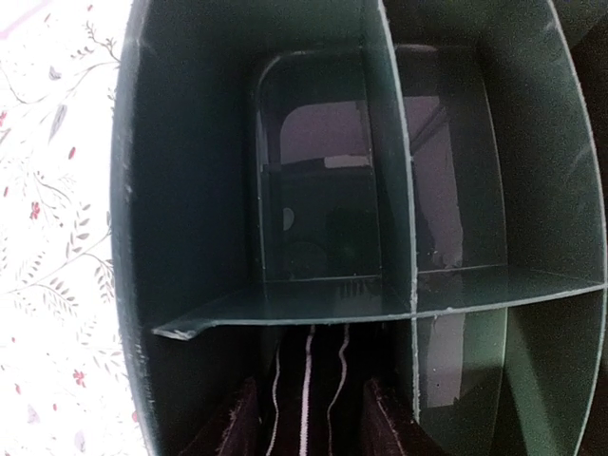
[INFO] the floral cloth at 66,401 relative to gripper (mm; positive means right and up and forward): [-166, -90, 30]
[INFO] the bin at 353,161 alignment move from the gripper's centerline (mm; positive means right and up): [19, 54]
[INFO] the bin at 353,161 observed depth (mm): 135
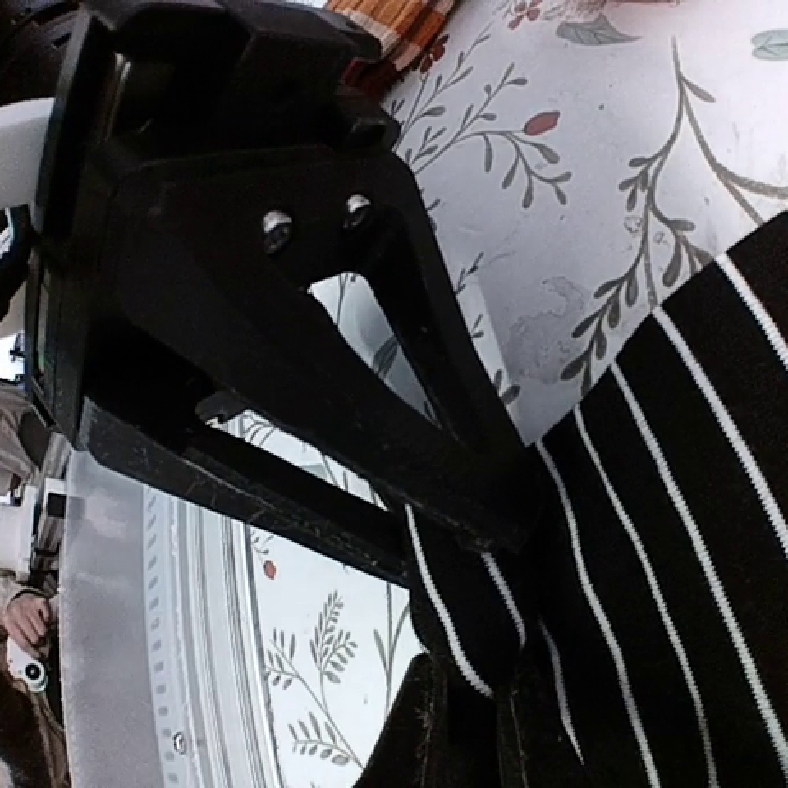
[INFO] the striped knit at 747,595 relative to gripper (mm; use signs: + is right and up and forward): [37, 33, -14]
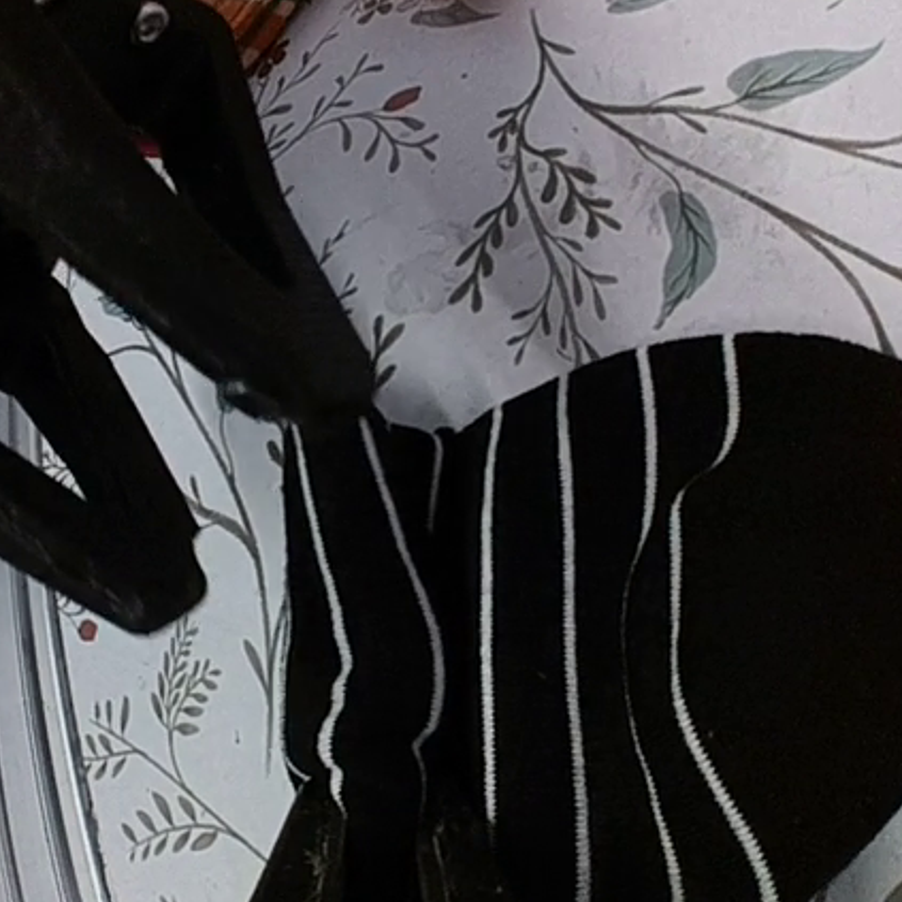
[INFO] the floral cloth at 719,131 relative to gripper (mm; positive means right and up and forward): [61, 89, 63]
